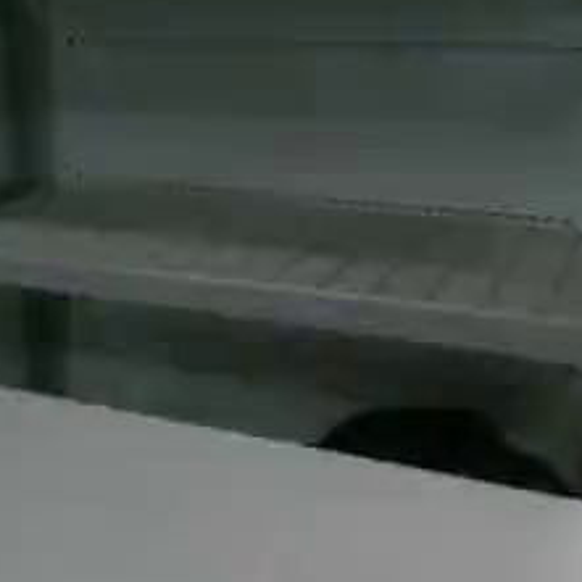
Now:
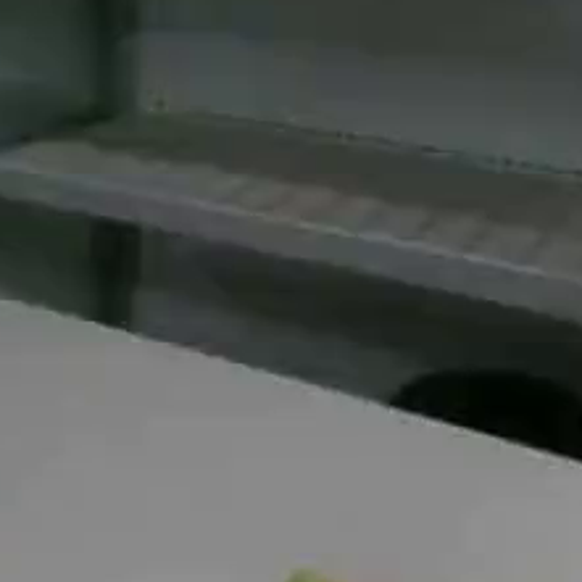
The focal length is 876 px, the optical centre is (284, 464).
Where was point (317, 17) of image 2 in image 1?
[221, 86]
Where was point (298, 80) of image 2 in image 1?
[209, 145]
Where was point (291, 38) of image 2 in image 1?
[198, 107]
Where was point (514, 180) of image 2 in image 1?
[419, 225]
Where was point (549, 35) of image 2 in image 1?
[437, 90]
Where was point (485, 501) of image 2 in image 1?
[389, 517]
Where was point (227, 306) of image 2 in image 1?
[159, 365]
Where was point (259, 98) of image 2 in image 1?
[173, 165]
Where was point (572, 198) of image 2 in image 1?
[473, 238]
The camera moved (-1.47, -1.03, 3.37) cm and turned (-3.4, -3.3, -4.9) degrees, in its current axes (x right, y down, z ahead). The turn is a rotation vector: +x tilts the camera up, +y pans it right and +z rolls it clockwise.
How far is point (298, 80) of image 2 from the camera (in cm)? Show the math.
Match in image 1: (209, 145)
Lens distortion: small
Corrected for the turn = (209, 145) rotated by (3.4, 3.3, 4.9) degrees = (289, 82)
Disparity in x = 289 - 298 = -9 px, too small to triangulate
Depth by eye ≈ 120.8 cm
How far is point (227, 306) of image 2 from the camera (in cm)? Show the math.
Match in image 1: (159, 365)
Lens distortion: small
Corrected for the turn = (159, 365) rotated by (3.4, 3.3, 4.9) degrees = (220, 305)
Disparity in x = 220 - 227 = -7 px, too small to triangulate
Depth by eye ≈ 137.5 cm
